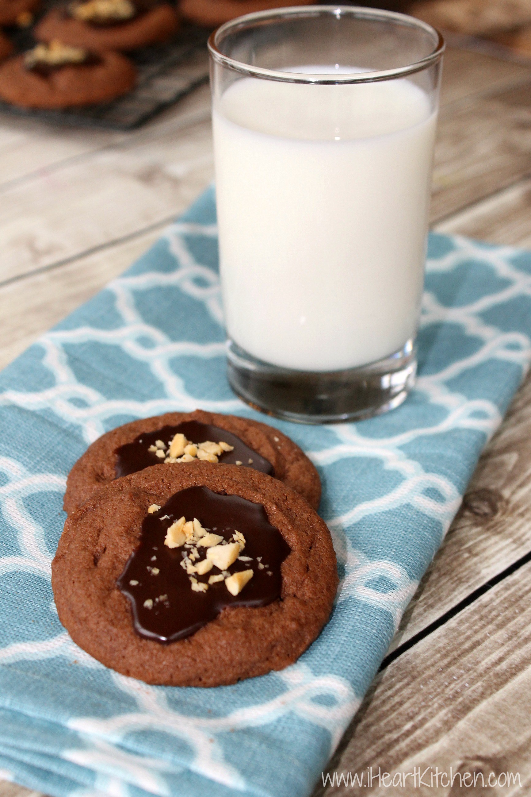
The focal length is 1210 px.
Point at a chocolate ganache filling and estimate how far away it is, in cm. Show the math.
Position in the image: (181, 565)
Edge pixels: (131, 606), (268, 520)
Span in the image = √((268 - 131)² + (606 - 520)²) = 162 px
True span ≈ 3.6 cm
Depth = focal length · true span / span in the image = 1210 · 3.6 / 162 = 26.9 cm
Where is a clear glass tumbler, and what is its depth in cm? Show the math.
Position in the image: (323, 203)
Edge pixels: (320, 420), (326, 5)
Span in the image = √((326 - 320)² + (420 - 5)²) = 415 px
True span ≈ 11.1 cm
Depth = focal length · true span / span in the image = 1210 · 11.1 / 415 = 32.4 cm
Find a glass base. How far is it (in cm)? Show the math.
Position in the image: (322, 387)
Edge pixels: (231, 387), (413, 384)
Span in the image = √((413 - 231)² + (387 - 384)²) = 182 px
True span ≈ 5.2 cm
Depth = focal length · true span / span in the image = 1210 · 5.2 / 182 = 34.6 cm
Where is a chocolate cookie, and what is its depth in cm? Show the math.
Position in the image: (195, 575)
Edge pixels: (52, 577), (336, 572)
Span in the image = √((336 - 52)² + (577 - 572)²) = 284 px
True span ≈ 6.4 cm
Depth = focal length · true span / span in the image = 1210 · 6.4 / 284 = 27.3 cm
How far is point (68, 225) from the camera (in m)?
0.467
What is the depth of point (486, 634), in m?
0.286
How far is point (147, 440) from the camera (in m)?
0.316
